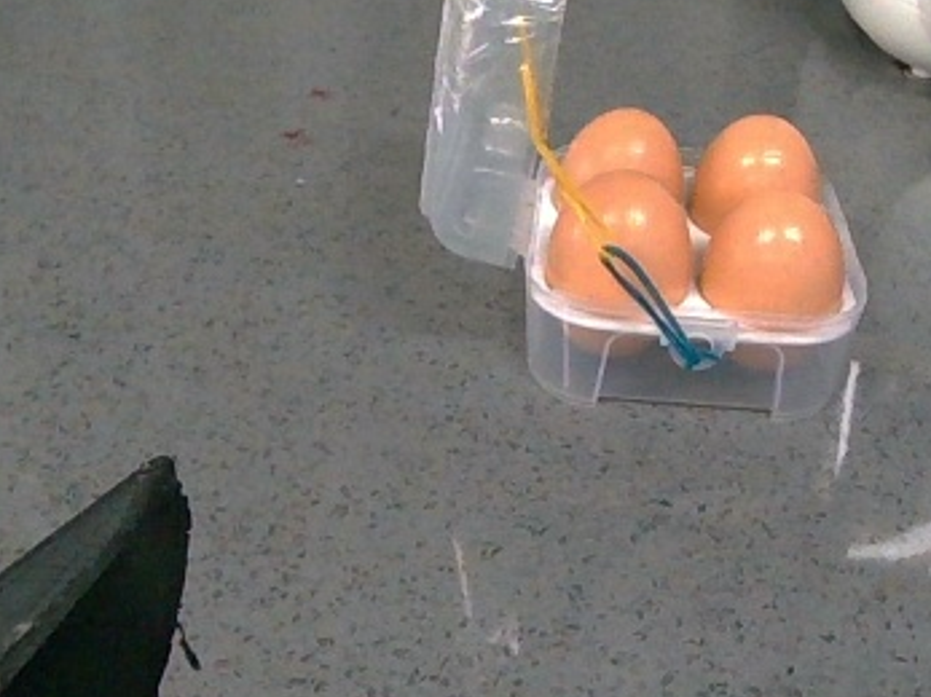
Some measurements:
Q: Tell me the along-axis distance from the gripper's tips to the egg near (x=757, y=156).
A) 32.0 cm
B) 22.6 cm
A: B)
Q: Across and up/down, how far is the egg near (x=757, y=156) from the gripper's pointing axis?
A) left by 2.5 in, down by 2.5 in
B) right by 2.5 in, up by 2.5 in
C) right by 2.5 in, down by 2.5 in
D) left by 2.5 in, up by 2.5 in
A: C)
